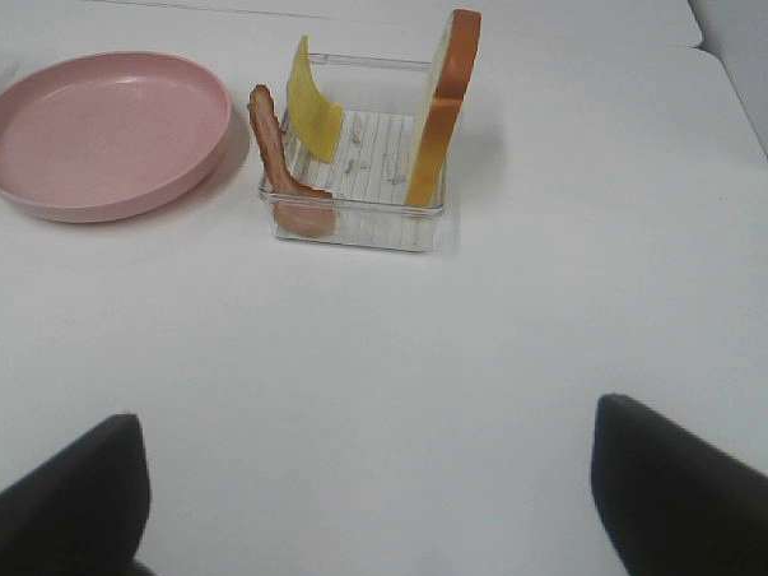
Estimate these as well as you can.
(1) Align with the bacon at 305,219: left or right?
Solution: left
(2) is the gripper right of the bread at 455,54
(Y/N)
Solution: N
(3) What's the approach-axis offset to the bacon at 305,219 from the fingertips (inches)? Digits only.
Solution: 13.7
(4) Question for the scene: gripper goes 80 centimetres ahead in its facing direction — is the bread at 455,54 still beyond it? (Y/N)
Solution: N
